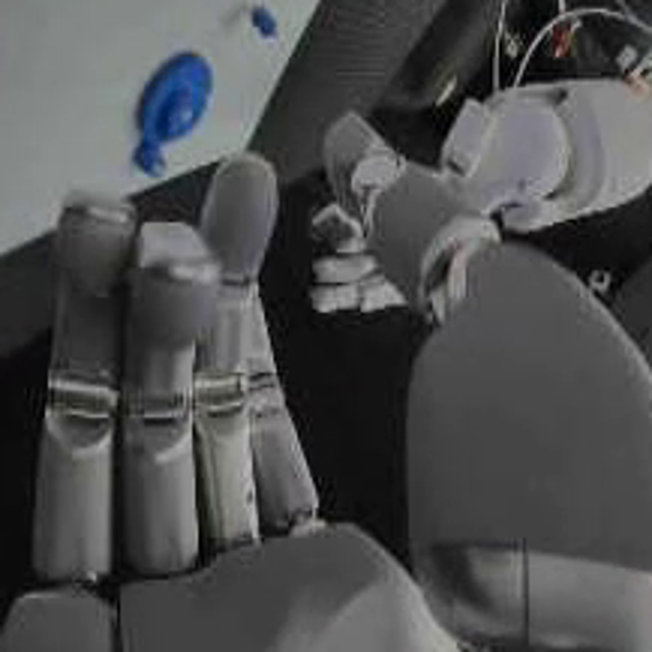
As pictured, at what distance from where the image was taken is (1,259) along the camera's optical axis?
209mm

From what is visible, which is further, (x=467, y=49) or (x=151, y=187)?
(x=467, y=49)

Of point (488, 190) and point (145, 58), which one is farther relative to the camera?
point (488, 190)

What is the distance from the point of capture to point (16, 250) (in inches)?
8.58

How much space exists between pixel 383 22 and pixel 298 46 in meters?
0.189

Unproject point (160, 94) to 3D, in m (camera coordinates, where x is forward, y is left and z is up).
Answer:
(0.229, 0.107, 0.118)

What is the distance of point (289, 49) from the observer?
344 mm

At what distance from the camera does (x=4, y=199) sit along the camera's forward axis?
181 millimetres

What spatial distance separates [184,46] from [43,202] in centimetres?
12.2

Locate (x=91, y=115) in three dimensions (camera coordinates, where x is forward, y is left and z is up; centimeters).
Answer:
(20.2, 14.0, 9.9)

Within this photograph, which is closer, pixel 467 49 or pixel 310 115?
pixel 310 115

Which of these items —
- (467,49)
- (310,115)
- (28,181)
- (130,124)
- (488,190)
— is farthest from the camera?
(467,49)

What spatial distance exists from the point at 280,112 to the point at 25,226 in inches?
11.80

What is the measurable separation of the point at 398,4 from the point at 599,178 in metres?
0.319

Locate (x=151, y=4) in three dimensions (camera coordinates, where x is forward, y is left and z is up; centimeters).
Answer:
(18.1, 9.7, 14.1)

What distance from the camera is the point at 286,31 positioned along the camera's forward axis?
0.313 m

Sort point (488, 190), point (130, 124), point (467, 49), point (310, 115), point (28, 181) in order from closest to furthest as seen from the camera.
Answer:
point (28, 181)
point (130, 124)
point (488, 190)
point (310, 115)
point (467, 49)

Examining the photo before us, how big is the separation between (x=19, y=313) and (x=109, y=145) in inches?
5.29

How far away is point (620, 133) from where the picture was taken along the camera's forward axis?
30.8 cm

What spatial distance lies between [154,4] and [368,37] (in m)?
0.367

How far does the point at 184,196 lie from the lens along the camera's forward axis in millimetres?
381

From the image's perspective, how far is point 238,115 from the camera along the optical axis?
355 millimetres

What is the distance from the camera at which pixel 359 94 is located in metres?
0.618
